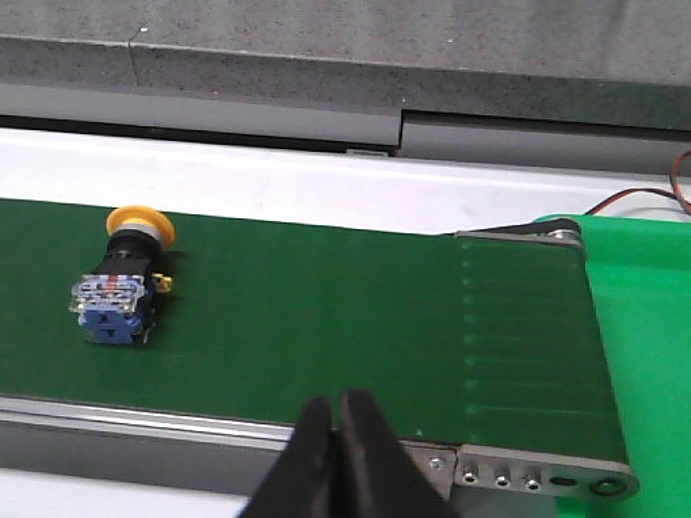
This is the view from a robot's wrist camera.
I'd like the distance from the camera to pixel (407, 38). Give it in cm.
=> approx. 56.5 centimeters
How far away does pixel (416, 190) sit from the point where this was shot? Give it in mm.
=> approx. 569 millimeters
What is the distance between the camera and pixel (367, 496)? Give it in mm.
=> approx. 80 millimeters
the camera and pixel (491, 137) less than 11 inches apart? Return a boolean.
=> false
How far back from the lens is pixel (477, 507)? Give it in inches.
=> approx. 14.2 inches
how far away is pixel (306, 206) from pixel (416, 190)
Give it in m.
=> approx. 0.096 meters
